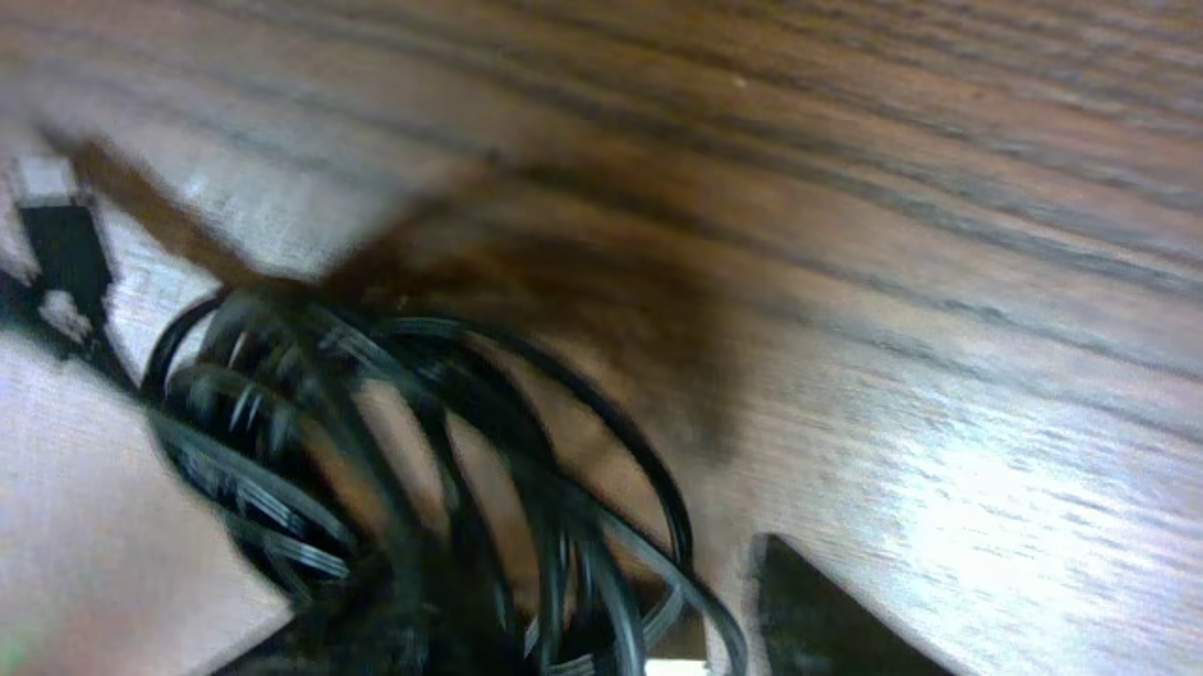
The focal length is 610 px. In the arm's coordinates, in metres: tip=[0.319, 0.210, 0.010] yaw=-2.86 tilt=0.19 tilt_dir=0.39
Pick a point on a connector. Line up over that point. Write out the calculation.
Connector: at (51, 203)
Where the gripper would land: (605, 518)
Error right in the image ≈ -0.106 m
Error up in the image ≈ 0.045 m
Image right, in the arm's axes = (cos(yaw), sin(yaw)) = (cos(-2.86), sin(-2.86)) = (-0.961, -0.278)
Image up, in the arm's axes = (-sin(yaw), cos(yaw)) = (0.278, -0.961)
Move = error right * image right + error up * image up = -0.106 * (-0.961, -0.278) + 0.045 * (0.278, -0.961) = (0.114, -0.014) m
Target = tip + move = (0.319, 0.210) + (0.114, -0.014) = (0.433, 0.196) m
Distance to move = sqrt(0.114^2 + (-0.014)^2) = 0.115 m
Already lined up (within 0.02 m)? 0.115 >= 0.02, so no
